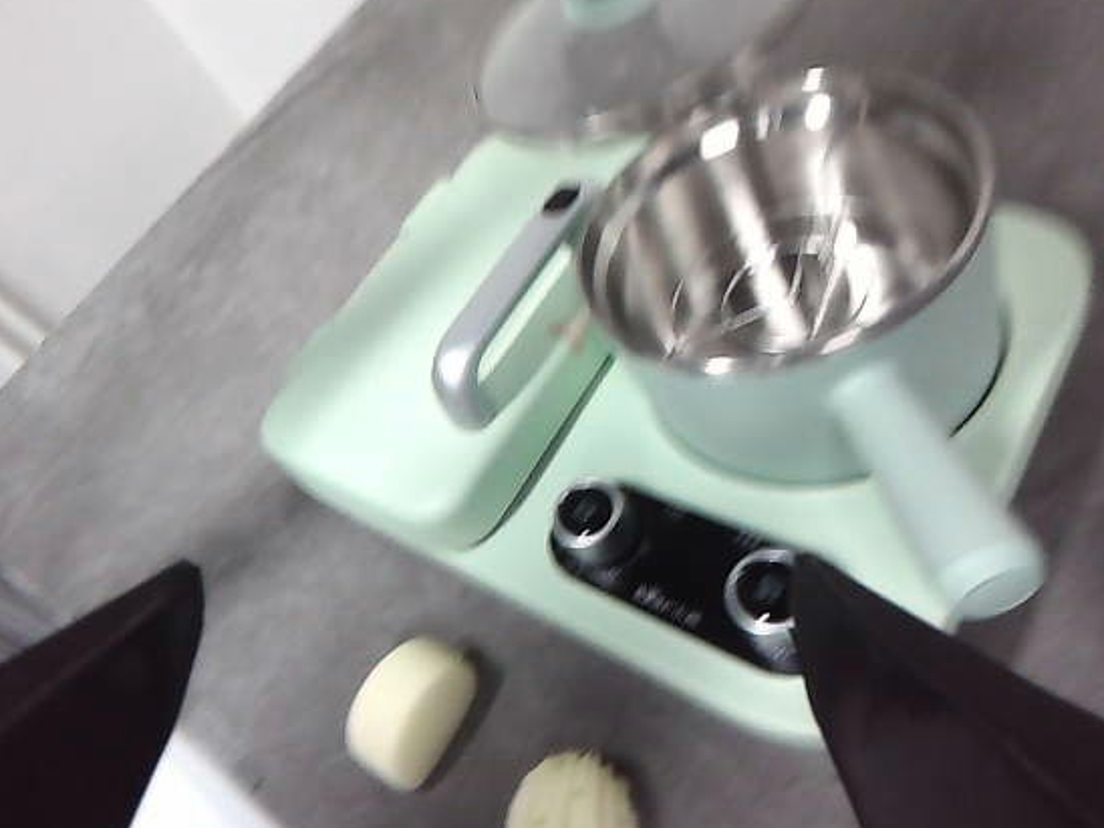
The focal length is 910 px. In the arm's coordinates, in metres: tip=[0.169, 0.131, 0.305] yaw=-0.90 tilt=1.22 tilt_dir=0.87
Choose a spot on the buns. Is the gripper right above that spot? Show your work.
Buns: at (411, 708)
Spot straight below the gripper: below the picture
Gap right in the picture: about -0.167 m
Gap up in the picture: about 0.119 m
Picture right, in the arm's axes = (cos(yaw), sin(yaw)) = (cos(-0.90), sin(-0.90)) = (0.622, -0.783)
Picture up, in the arm's axes = (-sin(yaw), cos(yaw)) = (0.783, 0.622)
Move = gap right * picture right + gap up * picture up = -0.167 * (0.622, -0.783) + 0.119 * (0.783, 0.622) = (-0.011, 0.205) m
Target = tip + move = (0.169, 0.131) + (-0.011, 0.205) = (0.158, 0.336) m
Length of the move = sqrt((-0.011)^2 + 0.205^2) = 0.205 m
Lined up (within 0.02 m)? 0.205 >= 0.02, so no
